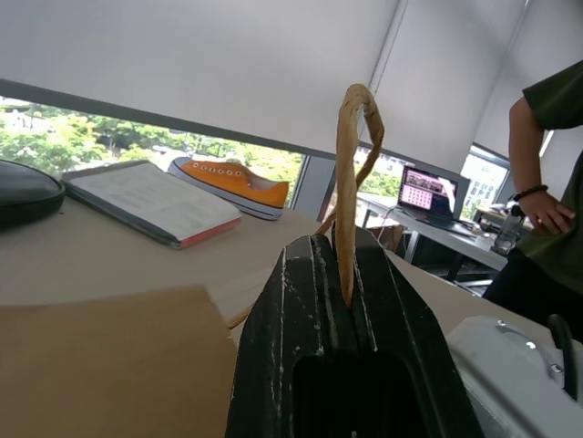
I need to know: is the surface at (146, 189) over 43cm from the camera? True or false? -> True
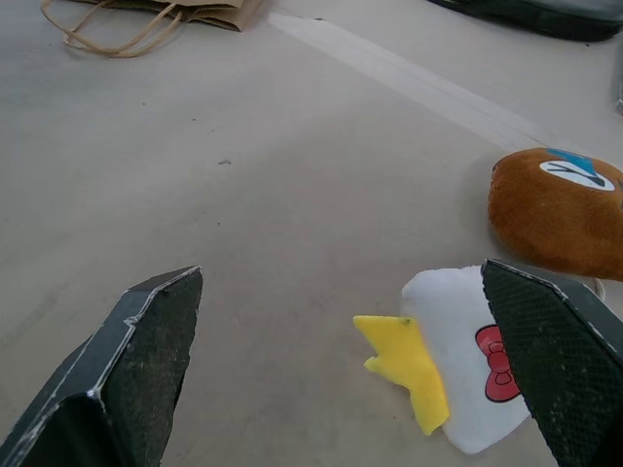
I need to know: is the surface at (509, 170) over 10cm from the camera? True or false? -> True
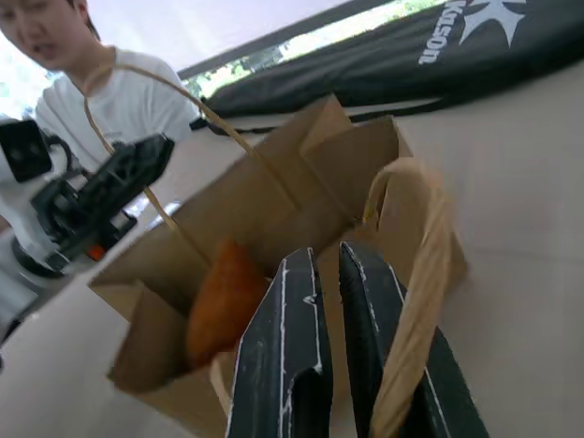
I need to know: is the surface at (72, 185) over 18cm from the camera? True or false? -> True
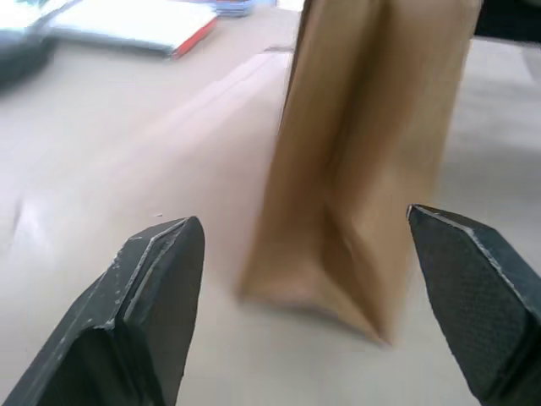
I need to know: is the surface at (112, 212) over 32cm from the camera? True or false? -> False
